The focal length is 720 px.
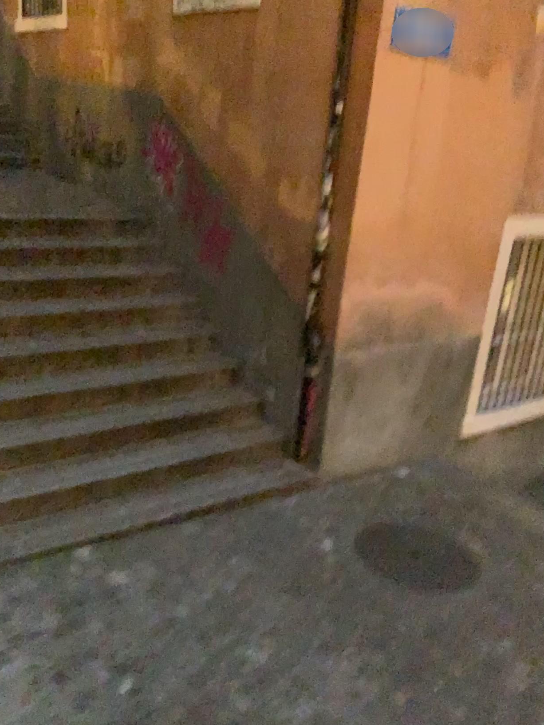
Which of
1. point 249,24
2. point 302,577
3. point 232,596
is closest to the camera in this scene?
point 232,596

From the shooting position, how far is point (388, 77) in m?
4.18

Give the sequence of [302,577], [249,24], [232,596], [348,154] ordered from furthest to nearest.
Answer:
[249,24], [348,154], [302,577], [232,596]

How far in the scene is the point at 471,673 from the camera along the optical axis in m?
3.22

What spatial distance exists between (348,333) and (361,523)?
1.22m

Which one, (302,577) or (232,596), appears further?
(302,577)

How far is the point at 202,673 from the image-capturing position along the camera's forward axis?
9.84ft

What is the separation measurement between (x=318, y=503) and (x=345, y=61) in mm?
2663

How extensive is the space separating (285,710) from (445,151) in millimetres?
3514

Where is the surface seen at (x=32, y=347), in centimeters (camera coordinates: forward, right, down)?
(471, -158, -10)

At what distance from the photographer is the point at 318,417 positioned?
15.9 ft

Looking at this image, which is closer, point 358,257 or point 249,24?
point 358,257

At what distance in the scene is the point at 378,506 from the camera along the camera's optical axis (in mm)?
4562

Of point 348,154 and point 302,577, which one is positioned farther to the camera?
point 348,154

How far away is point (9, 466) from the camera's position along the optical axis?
4064 millimetres

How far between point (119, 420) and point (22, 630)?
5.29 ft

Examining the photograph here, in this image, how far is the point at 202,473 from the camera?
4537 millimetres

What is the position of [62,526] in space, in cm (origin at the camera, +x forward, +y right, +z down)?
(389, -115, 90)

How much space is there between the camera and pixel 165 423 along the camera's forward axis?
4.80 metres

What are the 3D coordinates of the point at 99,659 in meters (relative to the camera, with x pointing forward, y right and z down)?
(3.01, -0.74, 1.27)

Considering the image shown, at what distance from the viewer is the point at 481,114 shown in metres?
4.92

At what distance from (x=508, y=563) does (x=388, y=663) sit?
4.05ft

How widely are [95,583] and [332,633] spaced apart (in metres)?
1.18
